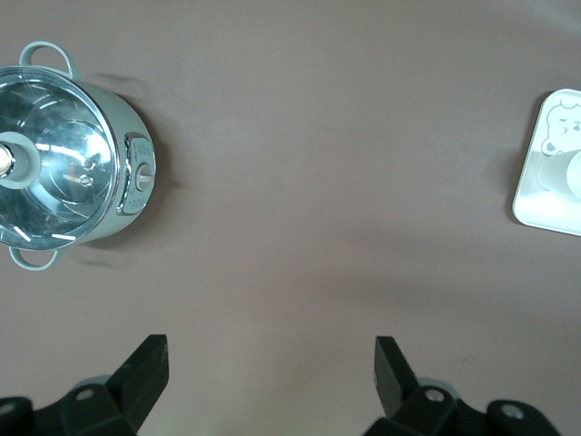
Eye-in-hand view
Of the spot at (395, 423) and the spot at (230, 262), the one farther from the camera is the spot at (230, 262).
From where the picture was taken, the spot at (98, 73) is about fifty-seven centimetres away.
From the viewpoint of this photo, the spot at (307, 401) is sixty-four centimetres away.
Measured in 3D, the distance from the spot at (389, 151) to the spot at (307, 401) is forty-seven centimetres.
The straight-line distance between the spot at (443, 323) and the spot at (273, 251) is thirty-two centimetres.
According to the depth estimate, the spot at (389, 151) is fifty-eight centimetres from the camera.
